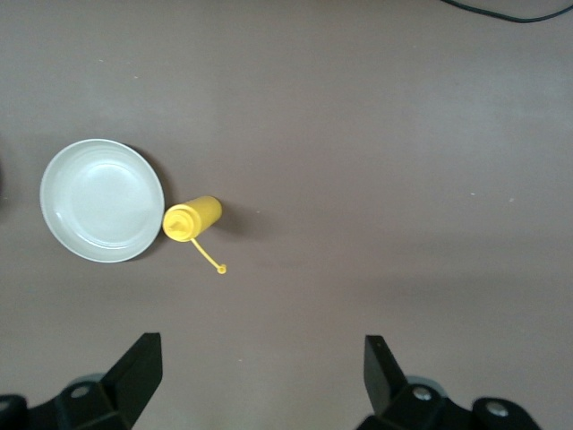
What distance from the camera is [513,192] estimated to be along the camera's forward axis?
558mm

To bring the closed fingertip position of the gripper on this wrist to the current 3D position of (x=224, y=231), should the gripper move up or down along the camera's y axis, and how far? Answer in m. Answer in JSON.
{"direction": "up", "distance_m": 0.035}

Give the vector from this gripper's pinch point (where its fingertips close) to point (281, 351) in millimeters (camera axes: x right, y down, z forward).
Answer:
(-2, 179, 446)

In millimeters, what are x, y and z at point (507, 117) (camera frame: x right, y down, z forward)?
(344, -155, 540)

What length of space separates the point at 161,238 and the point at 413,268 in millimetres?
426

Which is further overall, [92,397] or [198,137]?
[198,137]

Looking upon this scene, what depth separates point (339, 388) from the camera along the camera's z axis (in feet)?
2.034

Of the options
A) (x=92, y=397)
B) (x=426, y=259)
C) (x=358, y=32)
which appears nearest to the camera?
(x=92, y=397)

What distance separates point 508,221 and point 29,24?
82.1cm

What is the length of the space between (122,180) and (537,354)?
770 millimetres

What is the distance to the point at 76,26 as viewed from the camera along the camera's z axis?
1.738 ft

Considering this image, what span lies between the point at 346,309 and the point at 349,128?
302mm

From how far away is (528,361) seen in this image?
0.605 meters

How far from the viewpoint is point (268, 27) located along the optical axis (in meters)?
0.525

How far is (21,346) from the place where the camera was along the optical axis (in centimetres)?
61.7

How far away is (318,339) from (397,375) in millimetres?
516

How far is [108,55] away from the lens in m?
0.536

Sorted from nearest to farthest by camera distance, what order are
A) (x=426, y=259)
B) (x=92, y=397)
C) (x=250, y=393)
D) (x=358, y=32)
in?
(x=92, y=397)
(x=358, y=32)
(x=426, y=259)
(x=250, y=393)

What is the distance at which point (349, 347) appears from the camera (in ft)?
1.989

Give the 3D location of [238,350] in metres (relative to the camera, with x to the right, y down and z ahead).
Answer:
(-0.089, 0.237, 0.612)

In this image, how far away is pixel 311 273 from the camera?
0.585 meters

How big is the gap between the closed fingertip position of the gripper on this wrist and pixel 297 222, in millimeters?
411

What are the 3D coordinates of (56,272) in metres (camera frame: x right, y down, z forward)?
(-0.401, 0.097, 0.594)

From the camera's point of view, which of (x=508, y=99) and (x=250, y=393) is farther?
(x=250, y=393)

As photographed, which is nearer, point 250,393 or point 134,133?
point 134,133

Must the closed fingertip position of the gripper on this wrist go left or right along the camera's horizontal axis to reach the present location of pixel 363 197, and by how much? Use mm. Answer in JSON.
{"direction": "right", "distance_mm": 132}

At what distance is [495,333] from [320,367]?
1.017 ft
